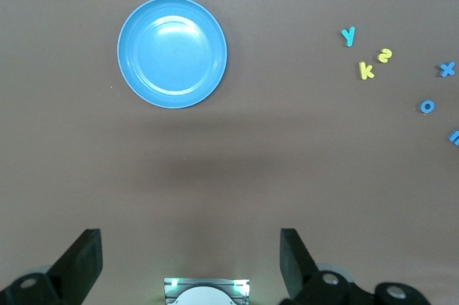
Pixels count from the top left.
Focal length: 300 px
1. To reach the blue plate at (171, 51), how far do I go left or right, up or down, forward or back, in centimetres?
Left 6.4cm; up 15.5cm; forward 41.0cm.
